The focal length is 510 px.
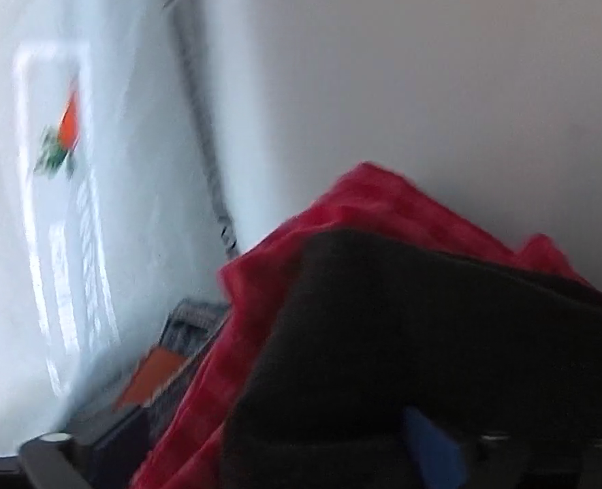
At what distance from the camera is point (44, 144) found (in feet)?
0.83

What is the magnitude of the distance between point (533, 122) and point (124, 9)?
0.23m

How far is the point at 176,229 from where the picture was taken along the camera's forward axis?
1.138ft

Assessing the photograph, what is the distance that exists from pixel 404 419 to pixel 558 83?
0.15 metres

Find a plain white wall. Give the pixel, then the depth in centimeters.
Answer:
[513, 2], 17.9 centimeters

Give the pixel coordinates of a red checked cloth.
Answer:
(207, 411)

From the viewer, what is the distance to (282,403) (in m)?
0.12

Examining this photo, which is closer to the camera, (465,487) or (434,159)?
(465,487)

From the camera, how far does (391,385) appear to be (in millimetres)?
126

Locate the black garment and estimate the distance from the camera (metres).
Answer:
(445, 363), 0.127 metres

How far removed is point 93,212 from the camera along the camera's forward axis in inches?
11.44

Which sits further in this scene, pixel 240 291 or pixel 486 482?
pixel 240 291

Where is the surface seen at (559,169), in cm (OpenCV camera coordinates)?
(11.2, -3.4, 20.0)

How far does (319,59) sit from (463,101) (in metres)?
0.08

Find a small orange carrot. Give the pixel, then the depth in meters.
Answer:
(65,131), 0.259 meters

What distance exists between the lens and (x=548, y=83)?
0.19 m

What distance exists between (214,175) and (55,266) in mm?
130

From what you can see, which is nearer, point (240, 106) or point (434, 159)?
point (434, 159)

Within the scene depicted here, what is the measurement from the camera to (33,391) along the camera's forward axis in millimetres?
292

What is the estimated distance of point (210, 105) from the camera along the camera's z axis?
1.076 ft

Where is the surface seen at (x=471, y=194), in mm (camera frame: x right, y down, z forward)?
(81, -25, 234)
